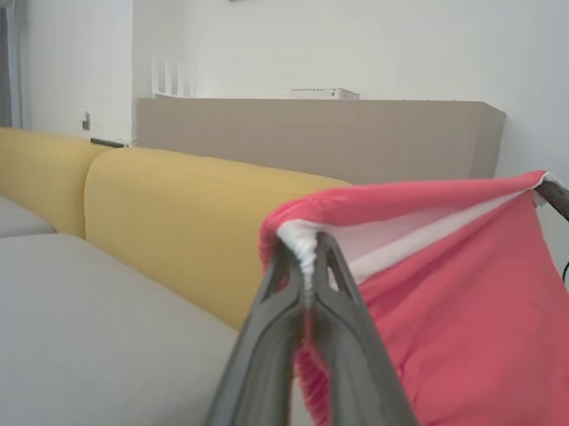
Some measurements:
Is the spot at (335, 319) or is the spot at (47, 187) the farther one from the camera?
spot at (47, 187)
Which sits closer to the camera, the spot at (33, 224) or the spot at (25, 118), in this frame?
spot at (33, 224)
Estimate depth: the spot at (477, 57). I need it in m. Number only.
1.1
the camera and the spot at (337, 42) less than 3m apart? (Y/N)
Y.
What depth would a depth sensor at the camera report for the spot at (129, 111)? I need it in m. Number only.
1.8
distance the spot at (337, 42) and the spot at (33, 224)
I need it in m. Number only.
1.4
